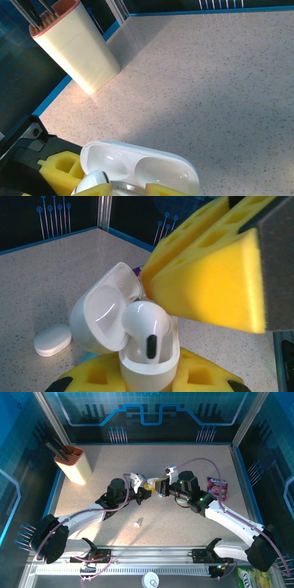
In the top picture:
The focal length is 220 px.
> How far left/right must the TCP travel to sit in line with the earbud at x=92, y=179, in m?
0.016 m to the left.
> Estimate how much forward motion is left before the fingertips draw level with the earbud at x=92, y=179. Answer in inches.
0.3 in.
